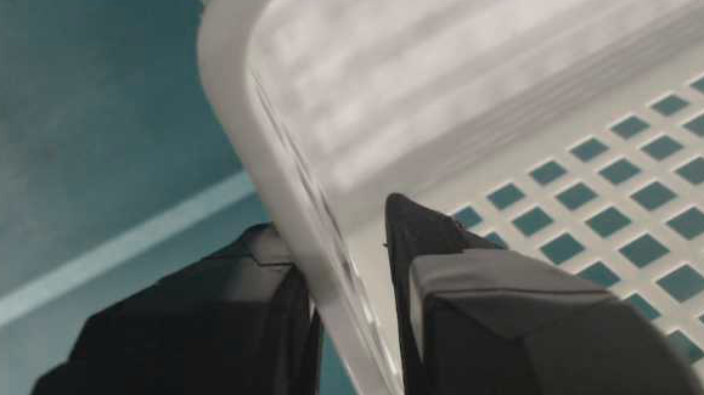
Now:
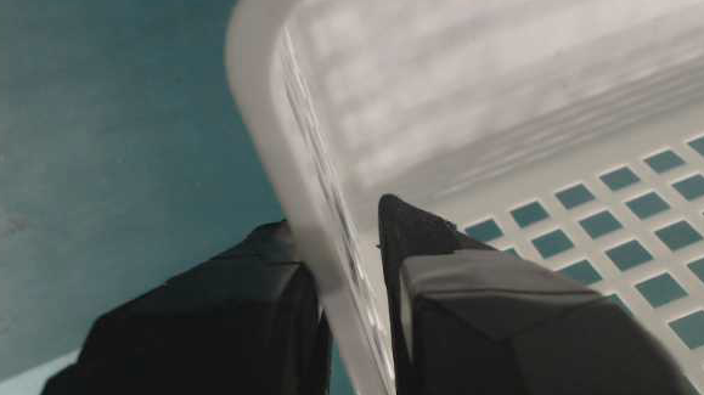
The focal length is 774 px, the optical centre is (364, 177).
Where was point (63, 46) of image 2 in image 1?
[61, 31]
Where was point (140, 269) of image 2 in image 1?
[127, 185]
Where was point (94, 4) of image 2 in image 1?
[79, 1]
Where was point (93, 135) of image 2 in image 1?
[86, 91]
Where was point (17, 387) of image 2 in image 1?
[49, 280]
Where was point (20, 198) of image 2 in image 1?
[41, 138]
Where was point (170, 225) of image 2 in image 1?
[145, 152]
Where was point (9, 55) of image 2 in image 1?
[27, 39]
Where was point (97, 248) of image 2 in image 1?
[96, 172]
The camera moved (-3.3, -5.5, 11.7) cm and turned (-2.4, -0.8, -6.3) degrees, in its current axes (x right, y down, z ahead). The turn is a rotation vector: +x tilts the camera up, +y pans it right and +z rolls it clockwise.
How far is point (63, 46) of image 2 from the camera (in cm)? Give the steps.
In image 1: (61, 31)
Lens distortion: small
With the camera's turn undone = (61, 31) rotated by (2.4, 0.8, 6.3) degrees = (90, -34)
Parallax in y = -34 - 46 = -80 px
Pixels from centre = -34 - 177 = -211 px
Depth = (focal length * move down - pixels from centre * move ahead) / parallax = (774 * (-5.5) - (-211) * 11.7) / (-80) = (-4257 - (-2468.7)) / (-80) = -1788.3 / (-80) = 22.4 cm
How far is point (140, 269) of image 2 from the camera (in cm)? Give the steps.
In image 1: (127, 185)
Lens distortion: small
With the camera's turn undone = (127, 185) rotated by (2.4, 0.8, 6.3) degrees = (141, 127)
Parallax in y = 127 - 269 = -142 px
Pixels from centre = 127 - 177 = -50 px
Depth = (focal length * move down - pixels from centre * move ahead) / parallax = (774 * (-5.5) - (-50) * 11.7) / (-142) = (-4257 - (-585)) / (-142) = -3672 / (-142) = 25.9 cm
